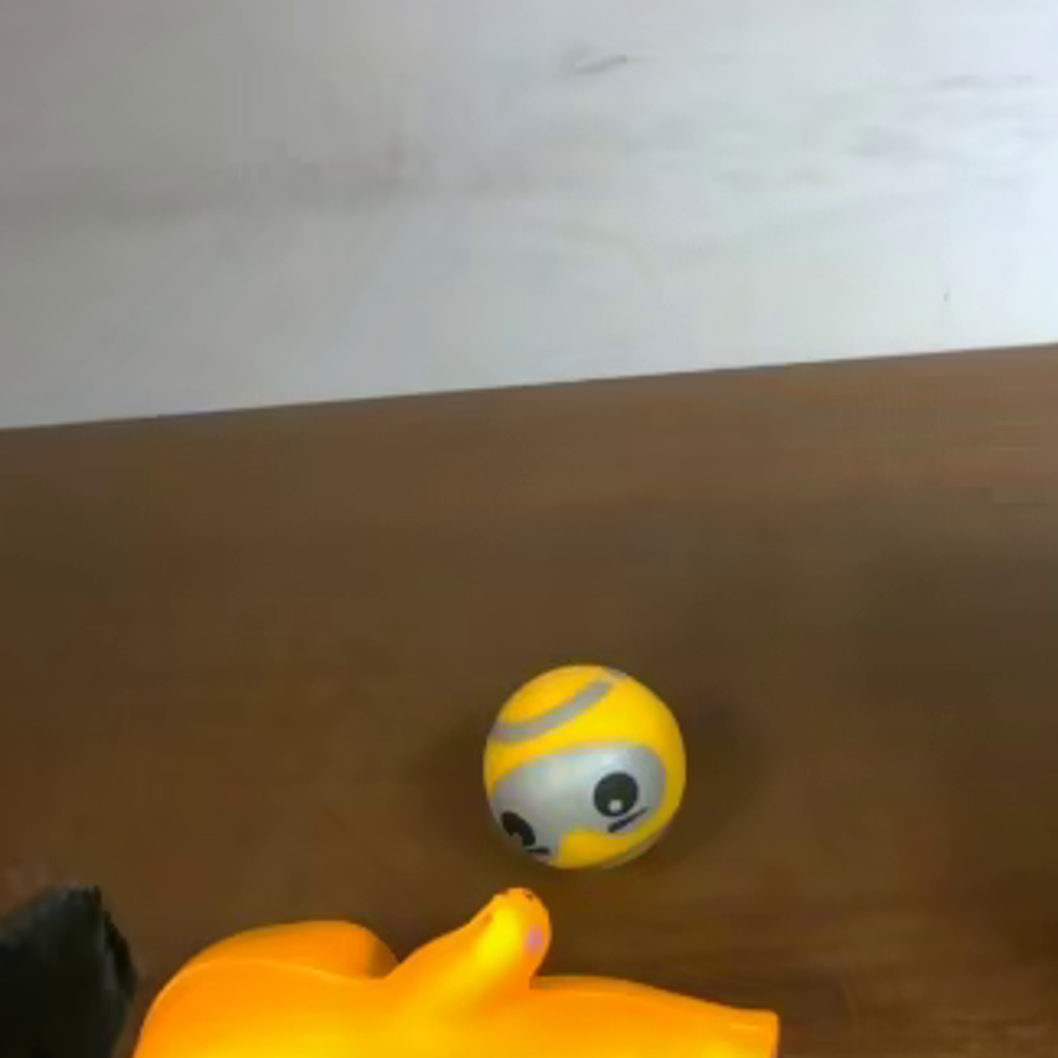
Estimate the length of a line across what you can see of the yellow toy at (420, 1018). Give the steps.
Real size ≈ 13.2 cm
Edges: (148, 1018), (775, 1018)
Size in the image = 775 - 148 = 627 px
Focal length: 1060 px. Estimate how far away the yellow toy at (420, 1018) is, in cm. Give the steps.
Distance from the camera = focal length * real size / size in the image = 1060 * 13.2 / 627 = 22.3 cm
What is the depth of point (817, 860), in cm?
31.0
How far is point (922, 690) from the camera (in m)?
0.368
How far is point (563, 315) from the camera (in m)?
0.604
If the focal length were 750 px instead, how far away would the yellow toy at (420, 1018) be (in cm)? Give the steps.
Distance from the camera = focal length * real size / size in the image = 750 * 13.2 / 627 = 15.8 cm
